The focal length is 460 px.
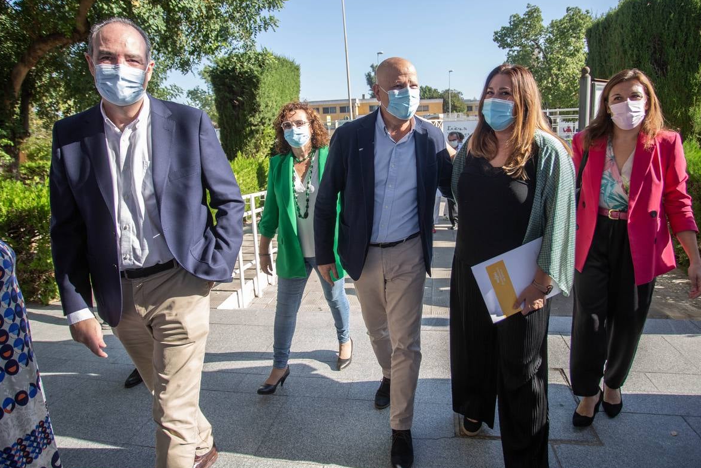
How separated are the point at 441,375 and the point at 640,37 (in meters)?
12.7

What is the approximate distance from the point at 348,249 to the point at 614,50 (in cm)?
1382

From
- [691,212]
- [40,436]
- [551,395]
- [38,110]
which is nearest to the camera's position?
[40,436]

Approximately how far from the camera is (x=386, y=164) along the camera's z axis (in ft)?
7.93

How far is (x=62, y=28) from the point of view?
706 centimetres

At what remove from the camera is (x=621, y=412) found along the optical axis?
8.75 feet

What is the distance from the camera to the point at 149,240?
1961mm

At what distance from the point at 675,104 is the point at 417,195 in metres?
12.1

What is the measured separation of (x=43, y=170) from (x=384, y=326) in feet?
33.5

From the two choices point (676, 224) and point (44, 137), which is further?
point (44, 137)

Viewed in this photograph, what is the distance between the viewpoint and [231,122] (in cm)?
1599

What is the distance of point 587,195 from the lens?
2518 mm

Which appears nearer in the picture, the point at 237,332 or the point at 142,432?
the point at 142,432

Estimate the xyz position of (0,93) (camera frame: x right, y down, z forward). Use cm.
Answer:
(-649, -260, 867)

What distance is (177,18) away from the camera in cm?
795

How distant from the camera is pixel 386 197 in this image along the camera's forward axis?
2404 millimetres

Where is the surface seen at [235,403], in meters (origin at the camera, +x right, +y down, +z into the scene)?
(-0.72, 1.07, 2.95)

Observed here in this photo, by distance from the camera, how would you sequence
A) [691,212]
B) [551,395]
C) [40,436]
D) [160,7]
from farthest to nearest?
[160,7]
[551,395]
[691,212]
[40,436]

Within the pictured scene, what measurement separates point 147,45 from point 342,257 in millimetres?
1365

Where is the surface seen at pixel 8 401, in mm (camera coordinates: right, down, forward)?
(-1236, 604, 1709)

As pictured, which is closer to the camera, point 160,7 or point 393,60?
point 393,60

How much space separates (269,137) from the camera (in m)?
16.1

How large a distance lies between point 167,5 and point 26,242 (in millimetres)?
4810
